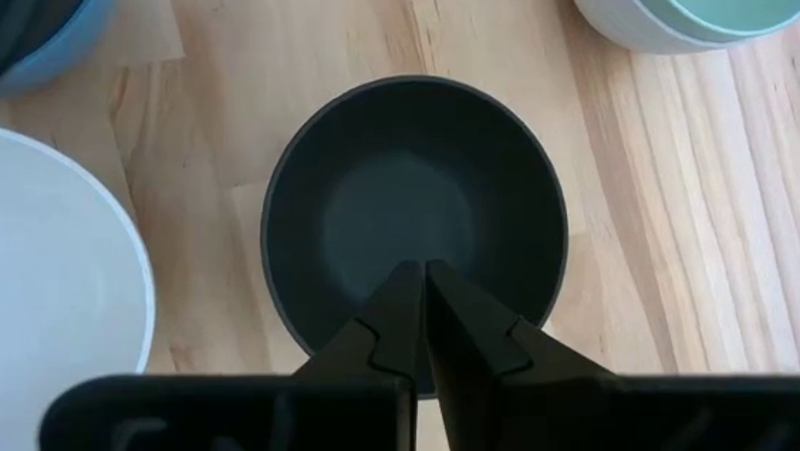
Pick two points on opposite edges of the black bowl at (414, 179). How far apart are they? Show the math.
True span ≈ 14.7 cm
Edge pixels: (261, 227), (559, 189)
Span in pixels = √((559 - 261)² + (227 - 189)²) = 300 px
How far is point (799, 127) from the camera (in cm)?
37.9
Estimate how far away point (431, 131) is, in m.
0.25
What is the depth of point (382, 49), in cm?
29.4
